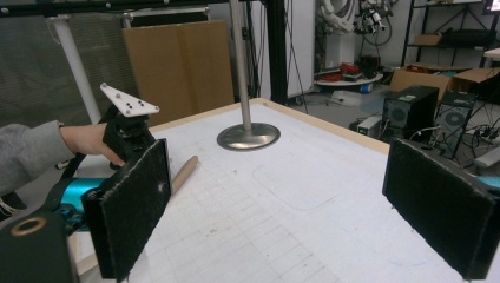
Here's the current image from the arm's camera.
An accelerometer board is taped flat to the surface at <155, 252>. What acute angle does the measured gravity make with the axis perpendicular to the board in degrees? 0 deg
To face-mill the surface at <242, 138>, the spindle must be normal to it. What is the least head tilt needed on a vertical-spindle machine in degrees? 2 deg
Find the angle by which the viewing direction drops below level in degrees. 27 deg
